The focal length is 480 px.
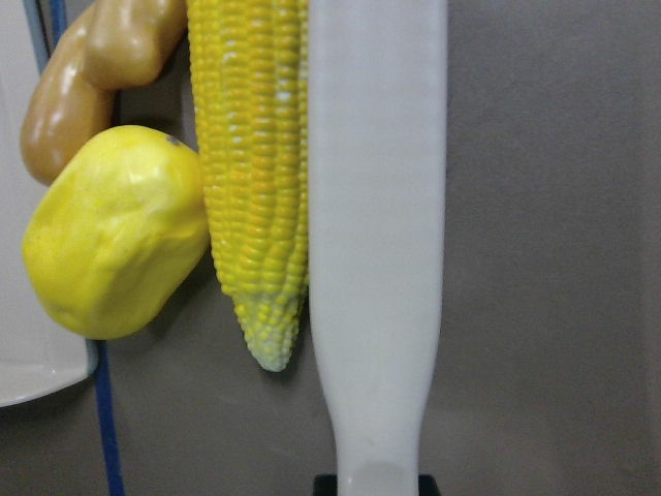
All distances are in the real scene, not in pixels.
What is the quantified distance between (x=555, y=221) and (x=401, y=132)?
0.333 feet

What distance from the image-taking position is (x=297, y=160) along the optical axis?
0.518ft

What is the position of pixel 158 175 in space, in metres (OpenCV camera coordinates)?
(-0.063, -0.026, 0.173)

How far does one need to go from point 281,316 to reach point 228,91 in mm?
81

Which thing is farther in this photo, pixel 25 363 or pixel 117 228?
pixel 25 363

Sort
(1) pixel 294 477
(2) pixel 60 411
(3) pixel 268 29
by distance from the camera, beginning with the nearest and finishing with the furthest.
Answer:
(3) pixel 268 29
(1) pixel 294 477
(2) pixel 60 411

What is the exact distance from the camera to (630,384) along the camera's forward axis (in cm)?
17.6

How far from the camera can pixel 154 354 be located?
0.234 m

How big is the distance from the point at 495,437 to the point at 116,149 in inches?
7.22

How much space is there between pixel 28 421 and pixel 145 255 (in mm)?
156

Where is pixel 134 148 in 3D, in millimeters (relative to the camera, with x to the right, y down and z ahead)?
(-73, -36, 176)

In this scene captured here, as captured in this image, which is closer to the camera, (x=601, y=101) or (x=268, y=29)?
(x=268, y=29)

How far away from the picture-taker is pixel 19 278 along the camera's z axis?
253mm

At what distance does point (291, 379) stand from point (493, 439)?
8.7cm

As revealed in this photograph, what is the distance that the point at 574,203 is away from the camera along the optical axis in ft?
0.578

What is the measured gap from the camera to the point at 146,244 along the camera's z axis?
0.177 metres

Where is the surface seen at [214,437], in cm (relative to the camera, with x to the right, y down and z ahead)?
(-5.6, 9.1, 22.7)

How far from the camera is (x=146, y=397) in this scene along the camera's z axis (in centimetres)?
23.7

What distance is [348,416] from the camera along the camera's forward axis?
0.386 feet

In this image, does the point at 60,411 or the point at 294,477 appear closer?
the point at 294,477

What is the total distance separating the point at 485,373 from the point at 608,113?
0.107 m

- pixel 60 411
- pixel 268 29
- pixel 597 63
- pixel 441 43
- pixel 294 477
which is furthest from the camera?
pixel 60 411

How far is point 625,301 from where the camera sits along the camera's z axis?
0.174 m
